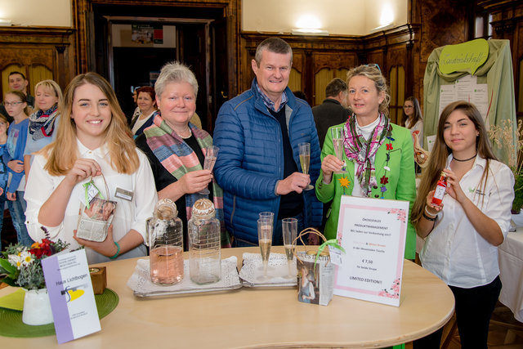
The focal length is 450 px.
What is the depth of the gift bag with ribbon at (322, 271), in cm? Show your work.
Opposite edges: (317, 229), (299, 301)
Physical size ≈ 25.6 cm
Size in the image = sqrt((317 - 299)^2 + (301 - 229)^2) = 74 px
Distance from the camera = focal length * physical size / size in the image = 450 * 25.6 / 74 = 155.7 cm
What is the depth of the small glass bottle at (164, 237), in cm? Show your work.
Opposite edges: (164, 199), (167, 285)
Physical size ≈ 32.8 cm
Size in the image = sqrt((167 - 164)^2 + (285 - 199)^2) = 86 px
Distance from the camera = focal length * physical size / size in the image = 450 * 32.8 / 86 = 171.6 cm
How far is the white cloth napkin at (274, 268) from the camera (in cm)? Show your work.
Opposite edges: (239, 270), (297, 270)
Physical size ≈ 23.4 cm
Size in the image = 297 - 239 = 58 px
Distance from the camera = focal length * physical size / size in the image = 450 * 23.4 / 58 = 181.6 cm
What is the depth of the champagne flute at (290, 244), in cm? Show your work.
Opposite edges: (289, 218), (289, 277)
Physical size ≈ 21.7 cm
Size in the image = 277 - 218 = 59 px
Distance from the camera = focal length * physical size / size in the image = 450 * 21.7 / 59 = 165.5 cm
